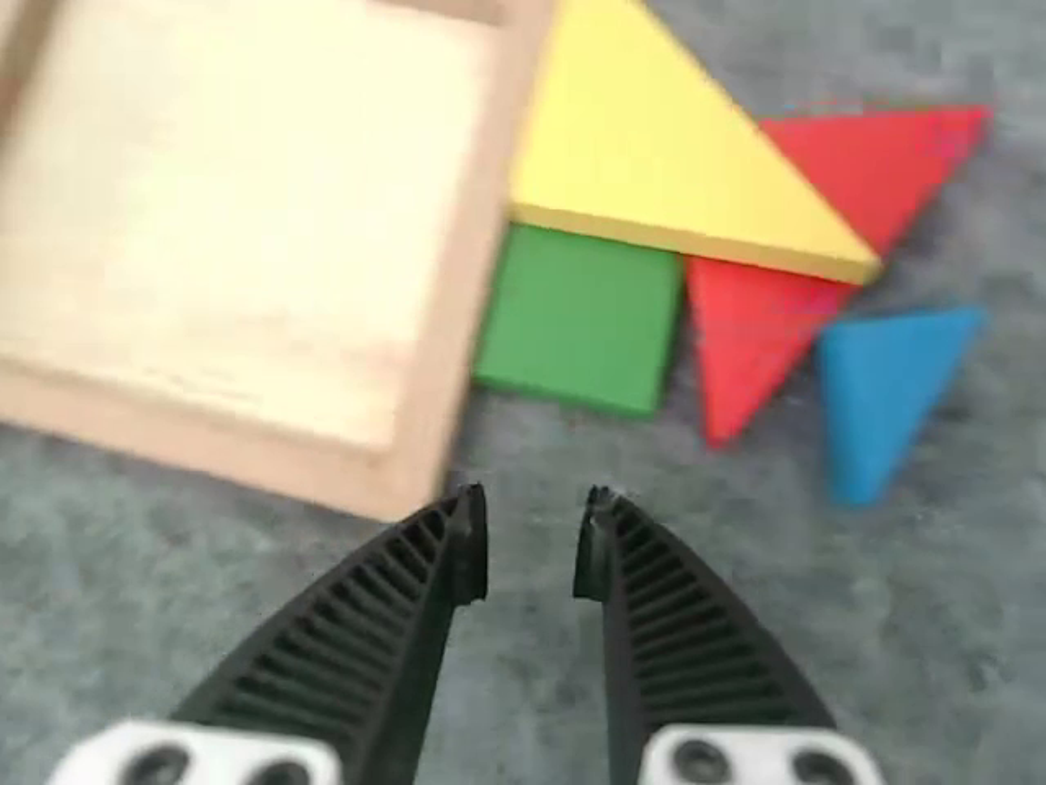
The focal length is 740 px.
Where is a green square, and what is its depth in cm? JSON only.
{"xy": [581, 316], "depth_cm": 14.8}
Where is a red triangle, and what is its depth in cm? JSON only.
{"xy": [875, 156], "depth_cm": 15.7}
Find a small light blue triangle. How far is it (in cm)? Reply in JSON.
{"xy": [883, 385], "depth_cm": 14.1}
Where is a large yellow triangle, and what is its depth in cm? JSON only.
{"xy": [654, 138], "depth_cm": 15.6}
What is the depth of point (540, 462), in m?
0.150
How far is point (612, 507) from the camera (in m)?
0.118
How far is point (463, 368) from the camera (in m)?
0.146
